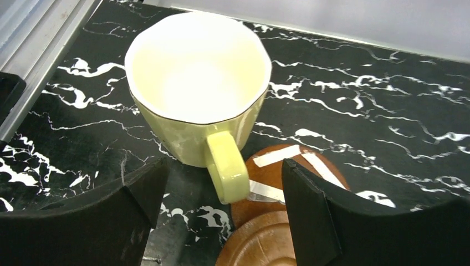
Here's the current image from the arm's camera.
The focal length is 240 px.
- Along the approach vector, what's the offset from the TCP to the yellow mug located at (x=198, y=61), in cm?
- Estimated 5.8 cm.
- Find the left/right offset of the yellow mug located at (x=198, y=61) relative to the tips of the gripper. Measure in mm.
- Roughly 16 mm left for the yellow mug located at (x=198, y=61).
